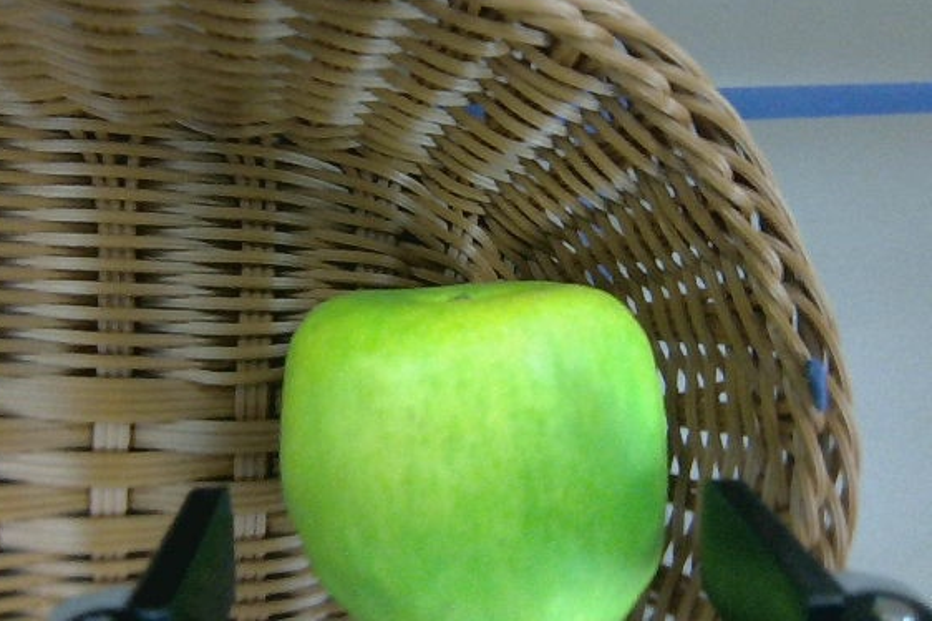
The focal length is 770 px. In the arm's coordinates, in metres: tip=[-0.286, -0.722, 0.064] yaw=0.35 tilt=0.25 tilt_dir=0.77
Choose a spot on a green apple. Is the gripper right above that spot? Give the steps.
Green apple: at (473, 447)
Going straight down, the gripper lands at: (462, 502)
Error right in the image ≈ -0.001 m
Error up in the image ≈ 0.014 m
Image right, in the arm's axes = (cos(yaw), sin(yaw)) = (cos(0.35), sin(0.35)) = (0.939, 0.343)
Image up, in the arm's axes = (-sin(yaw), cos(yaw)) = (-0.343, 0.939)
Move = error right × image right + error up × image up = -0.001 × (0.939, 0.343) + 0.014 × (-0.343, 0.939) = (-0.006, 0.013) m
New position = tip + move = (-0.286, -0.722) + (-0.006, 0.013) = (-0.292, -0.709) m
Length of the move = √((-0.006)² + 0.013²) = 0.014 m
Lined up (within 0.02 m)? 0.014 < 0.02, so yes
